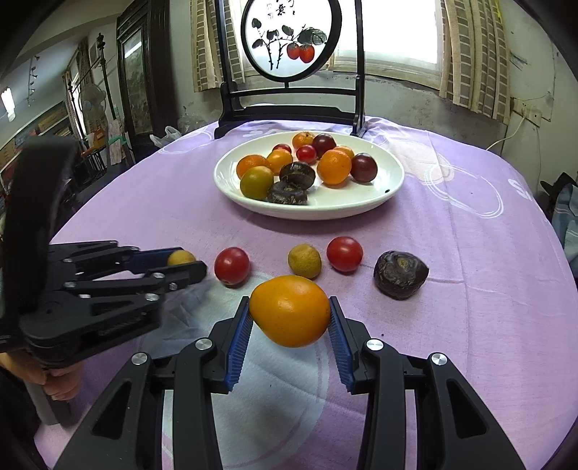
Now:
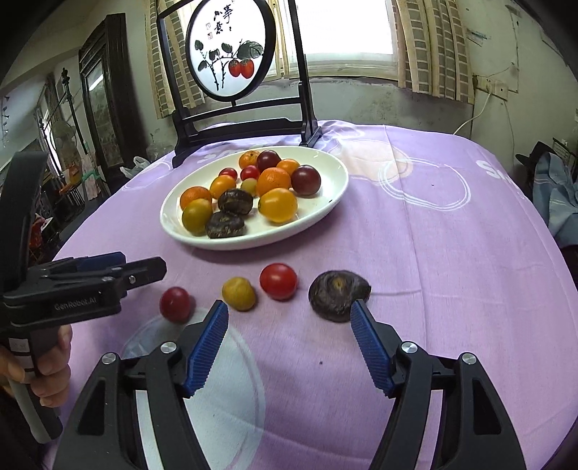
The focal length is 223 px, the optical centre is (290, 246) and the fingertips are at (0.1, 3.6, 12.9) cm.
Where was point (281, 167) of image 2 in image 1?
[340, 152]
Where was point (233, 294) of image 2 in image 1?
[303, 260]
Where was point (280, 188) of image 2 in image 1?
[344, 169]
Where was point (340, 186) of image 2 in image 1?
[397, 178]
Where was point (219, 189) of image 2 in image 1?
[276, 162]
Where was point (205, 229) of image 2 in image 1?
[266, 196]
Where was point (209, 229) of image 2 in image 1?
[273, 196]
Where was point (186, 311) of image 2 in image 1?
[244, 273]
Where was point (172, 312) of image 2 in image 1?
[228, 274]
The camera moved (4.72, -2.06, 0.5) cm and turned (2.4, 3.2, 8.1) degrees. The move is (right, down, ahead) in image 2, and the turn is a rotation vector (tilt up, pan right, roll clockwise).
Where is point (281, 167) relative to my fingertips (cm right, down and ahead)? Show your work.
Match in image 1: (340, 152)
Lens distortion: too large to triangulate
Estimated depth ≈ 28.6 cm
Right of the camera ≈ -1.2 cm
Down from the camera ≈ -10.5 cm
Offset = (right, down, depth) − fingertips = (-1.2, -10.5, 28.6) − (0.1, 3.6, 12.9) = (-1.3, -14.1, 15.7) cm
Would closing now pinch that exact spot? no
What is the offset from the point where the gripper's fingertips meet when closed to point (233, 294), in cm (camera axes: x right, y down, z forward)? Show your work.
Match in image 1: (303, 260)
Lens distortion: small
Corrected for the turn = (303, 260) rotated by (-2.4, -3.2, -8.1) degrees = (293, 268)
Disparity in x = 293 − 233 = 60 px
Pixels from centre = 293 − 290 = 3 px
Depth = (focal length × move right − pixels from centre × move ahead) ÷ disparity = (223 × 4.72 − 3 × 0.5) ÷ 60 = (1052.56 − 1.5) ÷ 60 = 1051.06 ÷ 60 = 17.5 cm
Right of the camera ≈ -4.6 cm
Down from the camera ≈ 4.0 cm
Offset = (right, down, depth) − fingertips = (-4.6, 4.0, 17.5) − (0.1, 3.6, 12.9) = (-4.7, 0.4, 4.6) cm
Would closing now pinch that exact spot? no
